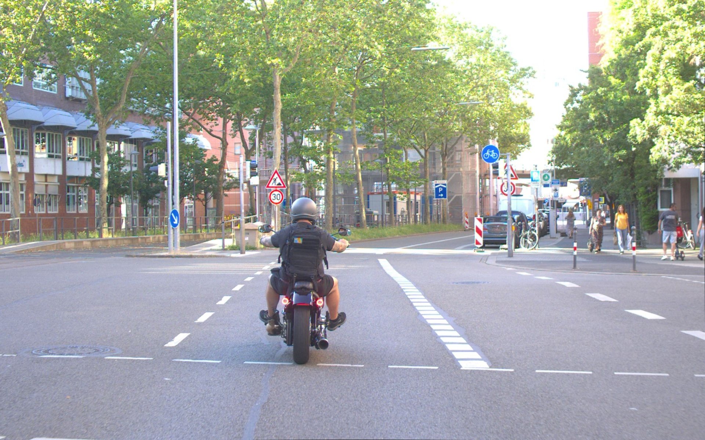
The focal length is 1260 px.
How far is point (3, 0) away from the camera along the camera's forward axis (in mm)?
52093

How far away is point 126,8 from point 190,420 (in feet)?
150

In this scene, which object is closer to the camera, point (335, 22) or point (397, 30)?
point (335, 22)

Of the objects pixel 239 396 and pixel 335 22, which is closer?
pixel 239 396

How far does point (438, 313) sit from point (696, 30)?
24769 mm

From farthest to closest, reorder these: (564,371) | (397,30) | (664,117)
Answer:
(397,30), (664,117), (564,371)

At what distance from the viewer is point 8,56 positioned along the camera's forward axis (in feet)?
160

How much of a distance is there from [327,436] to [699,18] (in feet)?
107

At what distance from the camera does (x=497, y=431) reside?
339 inches

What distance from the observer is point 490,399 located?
32.6ft

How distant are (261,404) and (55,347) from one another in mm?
4372

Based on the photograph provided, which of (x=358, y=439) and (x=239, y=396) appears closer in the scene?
(x=358, y=439)

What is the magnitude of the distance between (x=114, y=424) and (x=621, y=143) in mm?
33679

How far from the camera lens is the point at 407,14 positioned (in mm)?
52396

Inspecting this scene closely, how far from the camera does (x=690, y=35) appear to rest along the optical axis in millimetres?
39371

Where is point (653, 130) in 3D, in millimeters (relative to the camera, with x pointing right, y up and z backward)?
(9388, 2617, -38886)

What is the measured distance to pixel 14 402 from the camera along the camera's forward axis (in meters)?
9.87

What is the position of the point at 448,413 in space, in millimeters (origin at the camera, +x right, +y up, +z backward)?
(735, -1465, -9385)

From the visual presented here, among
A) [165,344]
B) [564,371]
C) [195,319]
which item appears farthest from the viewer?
[195,319]

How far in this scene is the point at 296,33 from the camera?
1803 inches

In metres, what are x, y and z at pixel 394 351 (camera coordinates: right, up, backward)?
(0.47, -1.42, -13.21)

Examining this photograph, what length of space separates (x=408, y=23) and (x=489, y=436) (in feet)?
186

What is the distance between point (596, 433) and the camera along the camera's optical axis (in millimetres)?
8581
